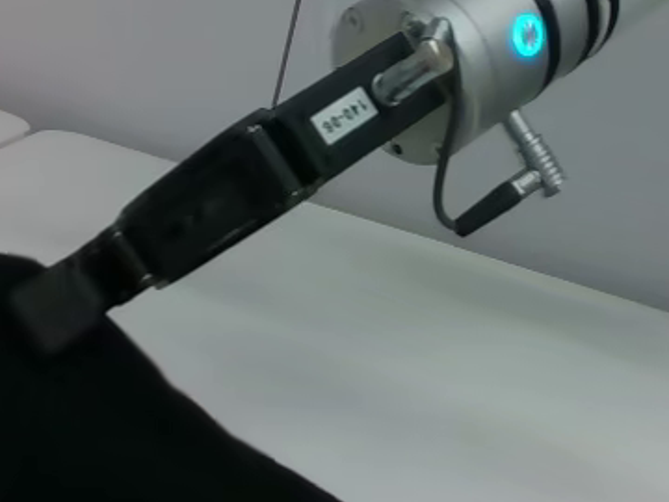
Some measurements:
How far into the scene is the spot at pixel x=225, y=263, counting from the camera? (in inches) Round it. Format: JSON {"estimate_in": 27}
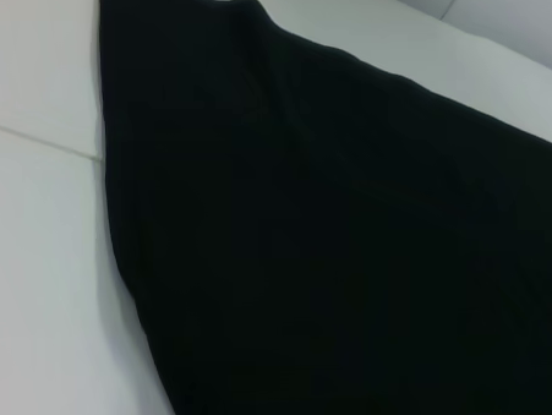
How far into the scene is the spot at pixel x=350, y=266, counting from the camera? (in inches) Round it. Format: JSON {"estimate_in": 14}
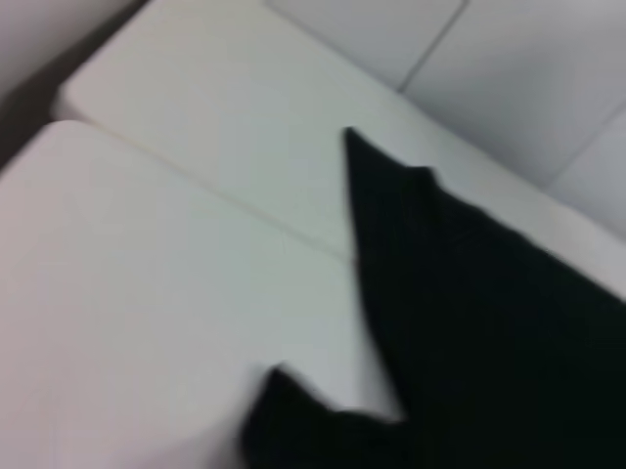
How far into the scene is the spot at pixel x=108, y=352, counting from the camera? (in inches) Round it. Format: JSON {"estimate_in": 10}
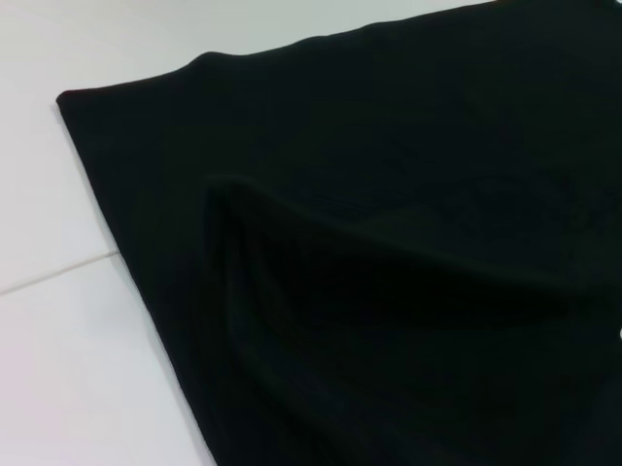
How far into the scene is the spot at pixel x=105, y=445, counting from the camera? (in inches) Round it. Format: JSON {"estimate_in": 9}
